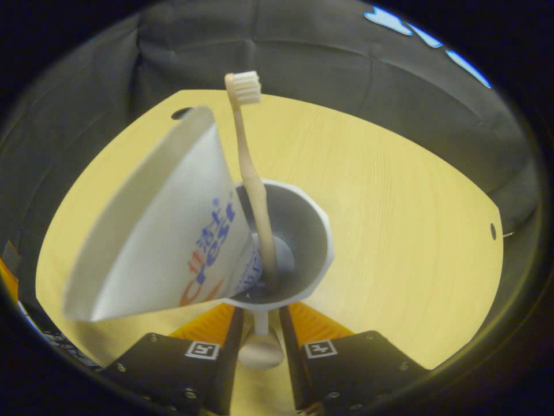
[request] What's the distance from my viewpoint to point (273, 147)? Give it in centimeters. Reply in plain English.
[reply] In this image, the depth of point (273, 147) is roughly 27.0 centimeters.
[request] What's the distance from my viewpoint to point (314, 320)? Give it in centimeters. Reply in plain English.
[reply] In this image, the depth of point (314, 320) is roughly 9.4 centimeters.
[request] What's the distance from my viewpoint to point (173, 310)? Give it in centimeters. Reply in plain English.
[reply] In this image, the depth of point (173, 310) is roughly 15.0 centimeters.
